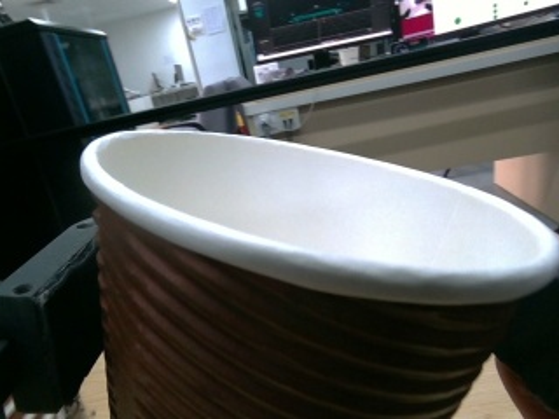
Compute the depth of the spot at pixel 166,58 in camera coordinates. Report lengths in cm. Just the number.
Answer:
419.6
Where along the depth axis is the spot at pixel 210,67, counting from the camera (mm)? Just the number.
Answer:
4678
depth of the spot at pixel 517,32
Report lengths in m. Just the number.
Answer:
1.014
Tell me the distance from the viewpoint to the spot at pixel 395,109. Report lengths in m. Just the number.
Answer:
1.457
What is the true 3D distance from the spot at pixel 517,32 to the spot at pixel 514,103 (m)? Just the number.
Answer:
0.509
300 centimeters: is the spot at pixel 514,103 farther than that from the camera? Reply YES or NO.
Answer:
NO.
